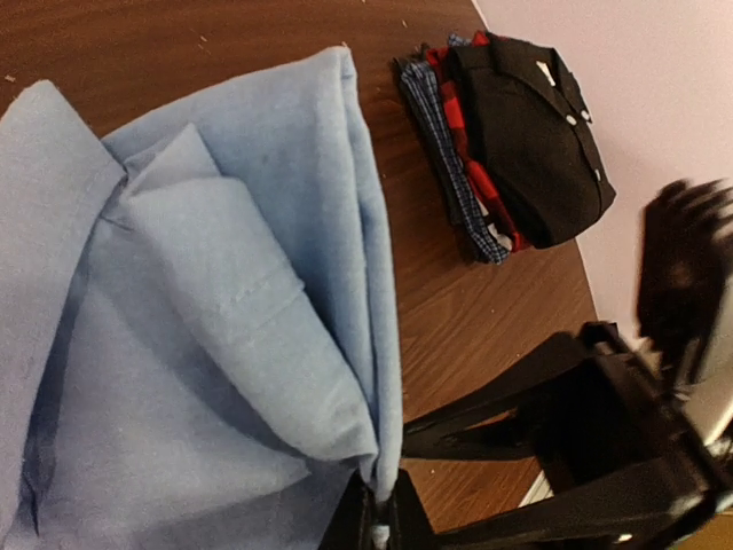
You're looking through the wrist camera. How would you move to aim straight at the blue check shirt at pixel 441,138?
A: left 6 cm and up 7 cm
B: right 6 cm and up 7 cm
C: left 6 cm and down 7 cm
D: right 6 cm and down 7 cm
Answer:
B
to reach the red check shirt at pixel 501,212 do the jaws go right?
A: No
B: Yes
Answer:
B
Find the gripper displacement, left-right and up-down in the camera view, that aligns it with the black shirt at pixel 533,138.
A: right 14 cm and down 8 cm
B: left 14 cm and up 8 cm
C: right 14 cm and up 8 cm
D: left 14 cm and down 8 cm
Answer:
C
Would the gripper still be short of the red check shirt at pixel 501,212 after advancing 60 cm in the direction it points?
A: No
B: Yes
Answer:
A
